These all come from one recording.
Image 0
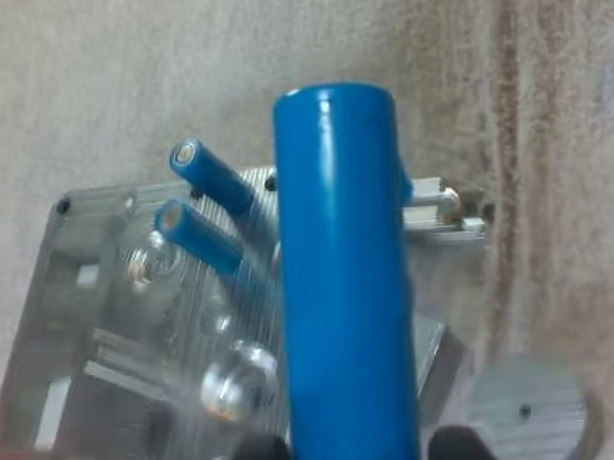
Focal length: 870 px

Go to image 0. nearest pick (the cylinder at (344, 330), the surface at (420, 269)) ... the cylinder at (344, 330)
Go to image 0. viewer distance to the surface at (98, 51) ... 640 mm
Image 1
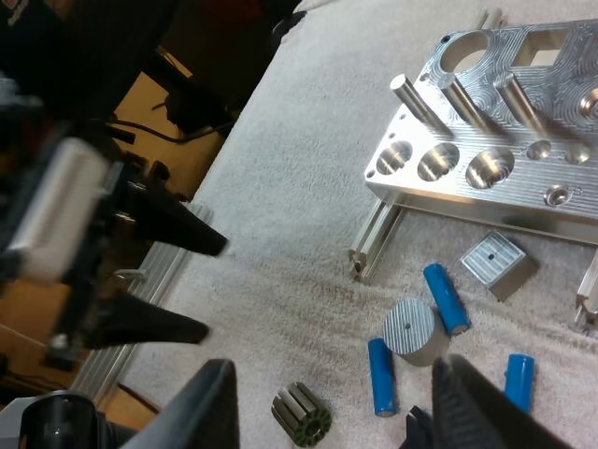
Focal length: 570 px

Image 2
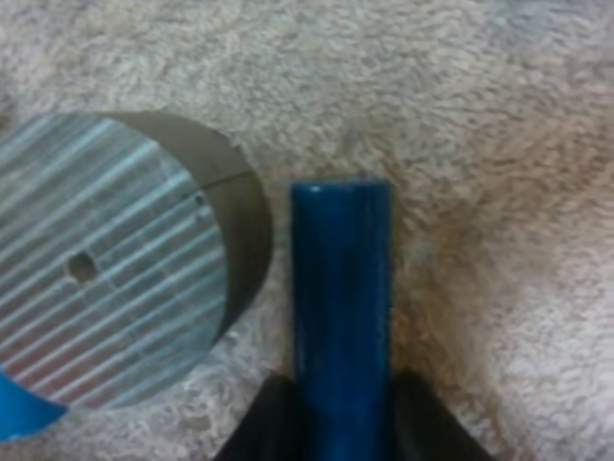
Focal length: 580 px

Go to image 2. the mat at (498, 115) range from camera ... 106 mm
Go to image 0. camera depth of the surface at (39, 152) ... 628 mm
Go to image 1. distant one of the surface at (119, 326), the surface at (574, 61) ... the surface at (574, 61)
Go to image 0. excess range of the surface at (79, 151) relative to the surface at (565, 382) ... 253 mm
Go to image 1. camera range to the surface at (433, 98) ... 551 mm
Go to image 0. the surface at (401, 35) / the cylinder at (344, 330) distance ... 427 mm
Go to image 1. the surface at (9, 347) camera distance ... 2713 mm
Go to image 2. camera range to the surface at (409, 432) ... 77 mm
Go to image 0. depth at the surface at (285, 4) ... 563 mm
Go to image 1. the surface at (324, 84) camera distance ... 797 mm
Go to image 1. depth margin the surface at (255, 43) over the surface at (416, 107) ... 1587 mm
